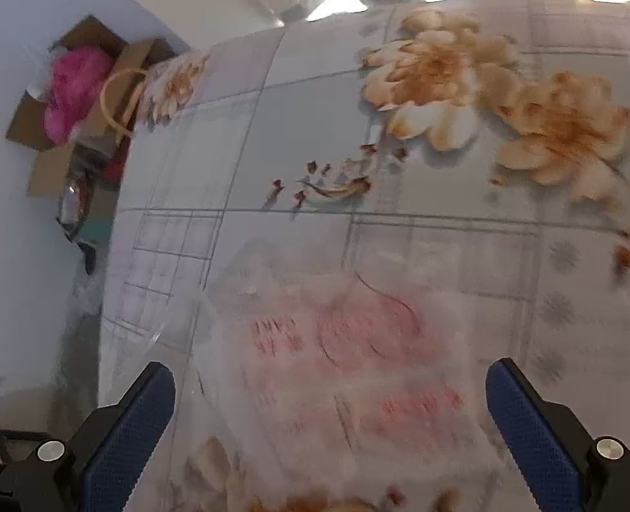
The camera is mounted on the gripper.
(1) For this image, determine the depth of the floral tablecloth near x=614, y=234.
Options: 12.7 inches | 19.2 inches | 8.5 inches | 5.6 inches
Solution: 5.6 inches
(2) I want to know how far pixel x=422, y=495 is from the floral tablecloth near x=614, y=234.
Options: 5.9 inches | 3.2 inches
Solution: 5.9 inches
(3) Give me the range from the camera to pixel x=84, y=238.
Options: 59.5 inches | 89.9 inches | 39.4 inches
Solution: 39.4 inches
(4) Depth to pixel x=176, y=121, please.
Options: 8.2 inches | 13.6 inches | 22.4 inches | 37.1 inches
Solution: 13.6 inches
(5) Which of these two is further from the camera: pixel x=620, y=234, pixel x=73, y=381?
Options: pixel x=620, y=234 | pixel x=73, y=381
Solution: pixel x=73, y=381
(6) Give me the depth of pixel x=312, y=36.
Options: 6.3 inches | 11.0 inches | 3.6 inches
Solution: 11.0 inches
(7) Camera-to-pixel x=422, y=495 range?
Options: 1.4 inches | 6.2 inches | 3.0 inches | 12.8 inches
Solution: 6.2 inches
